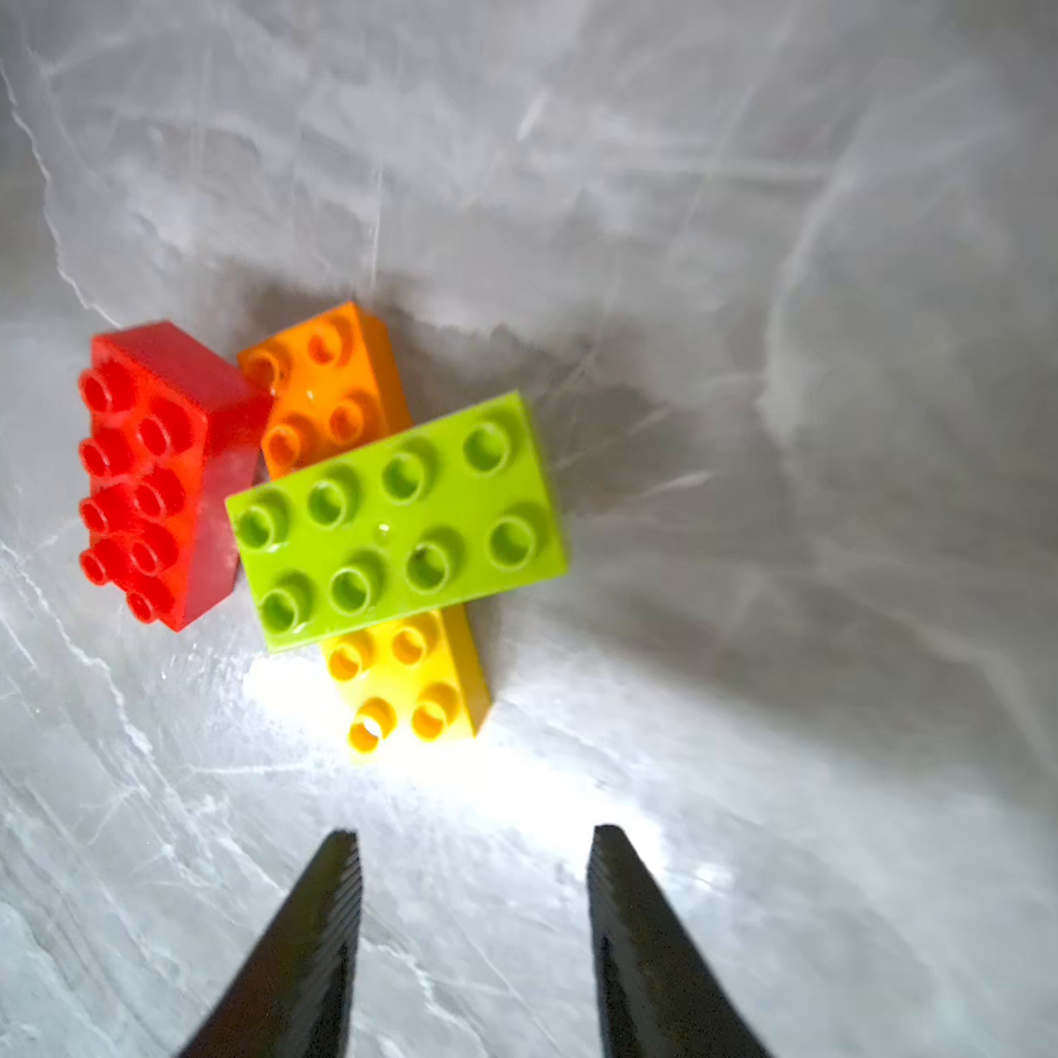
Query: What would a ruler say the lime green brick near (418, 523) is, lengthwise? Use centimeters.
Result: about 6.4cm
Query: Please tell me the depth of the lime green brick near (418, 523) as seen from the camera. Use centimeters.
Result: about 11.3cm
